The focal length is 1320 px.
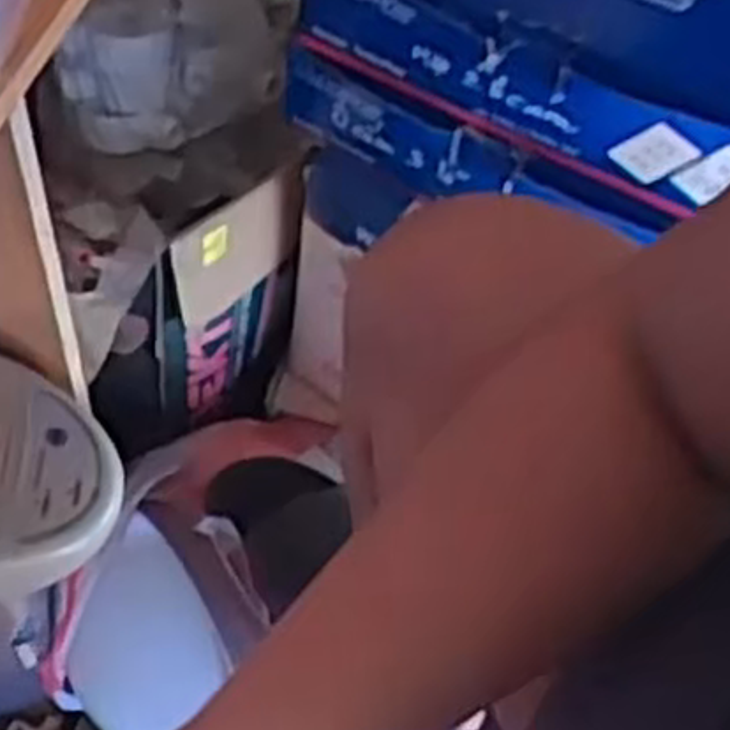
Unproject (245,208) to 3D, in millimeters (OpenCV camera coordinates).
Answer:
(-83, -108, 917)

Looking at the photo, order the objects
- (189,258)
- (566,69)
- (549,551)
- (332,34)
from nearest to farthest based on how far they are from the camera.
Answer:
(549,551), (566,69), (332,34), (189,258)

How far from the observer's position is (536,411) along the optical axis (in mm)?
459

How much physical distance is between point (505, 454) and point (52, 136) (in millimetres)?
697

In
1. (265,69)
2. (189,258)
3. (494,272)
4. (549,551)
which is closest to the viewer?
(549,551)

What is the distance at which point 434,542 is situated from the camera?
454 mm

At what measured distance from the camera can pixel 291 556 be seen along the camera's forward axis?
3.071ft

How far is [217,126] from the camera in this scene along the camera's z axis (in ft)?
3.240

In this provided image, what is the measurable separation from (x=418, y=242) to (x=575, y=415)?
0.524 ft

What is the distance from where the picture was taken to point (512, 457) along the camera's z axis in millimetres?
454

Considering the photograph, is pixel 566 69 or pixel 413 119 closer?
pixel 566 69

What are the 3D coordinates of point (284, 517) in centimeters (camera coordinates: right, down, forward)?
(-5.8, 11.0, 94.8)

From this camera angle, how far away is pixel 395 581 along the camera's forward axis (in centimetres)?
45.6

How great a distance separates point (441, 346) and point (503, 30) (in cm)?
22.5

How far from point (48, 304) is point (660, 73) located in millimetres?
387

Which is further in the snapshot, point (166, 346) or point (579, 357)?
point (166, 346)

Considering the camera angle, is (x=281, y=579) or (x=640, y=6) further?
(x=281, y=579)

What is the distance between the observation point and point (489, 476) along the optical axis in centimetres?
45.4

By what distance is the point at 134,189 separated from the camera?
1076 millimetres

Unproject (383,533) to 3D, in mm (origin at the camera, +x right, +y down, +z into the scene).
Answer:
(6, 59, 467)

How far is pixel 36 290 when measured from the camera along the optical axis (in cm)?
82.3

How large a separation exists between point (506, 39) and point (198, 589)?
461 millimetres

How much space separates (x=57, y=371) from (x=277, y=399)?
25.8cm
